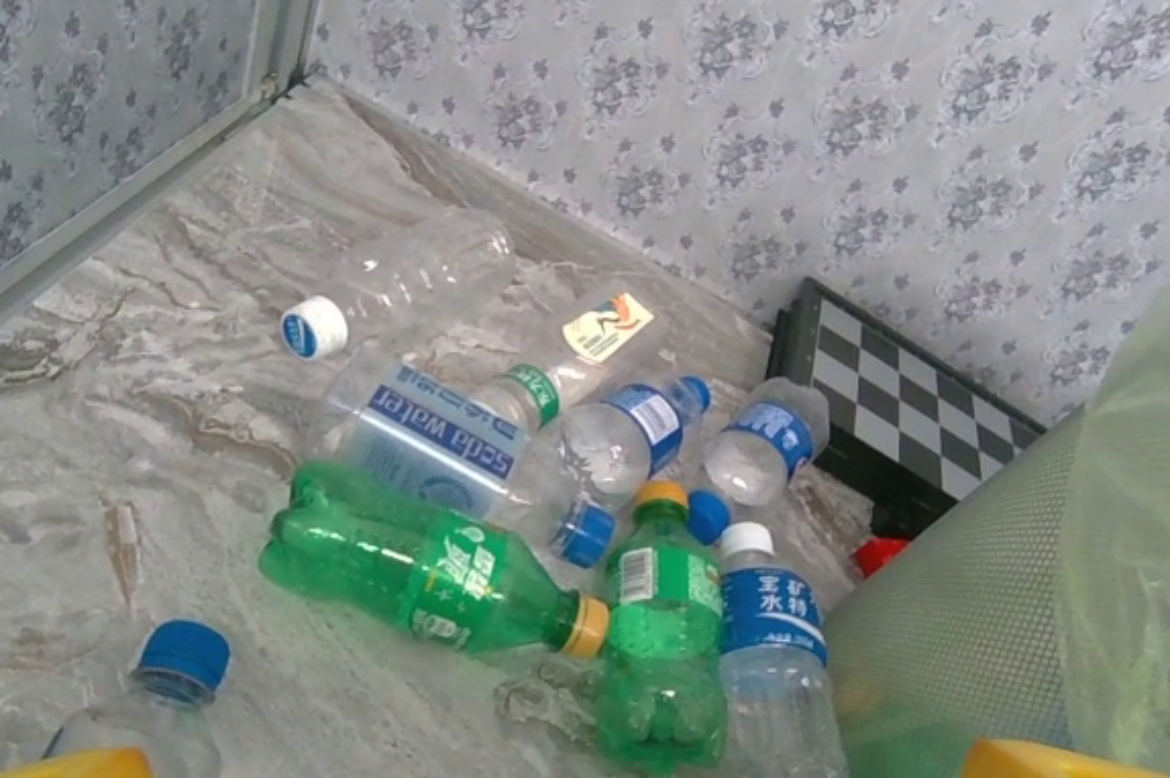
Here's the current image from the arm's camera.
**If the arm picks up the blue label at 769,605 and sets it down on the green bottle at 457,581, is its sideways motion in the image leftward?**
yes

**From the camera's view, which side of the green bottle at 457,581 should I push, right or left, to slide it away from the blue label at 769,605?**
right

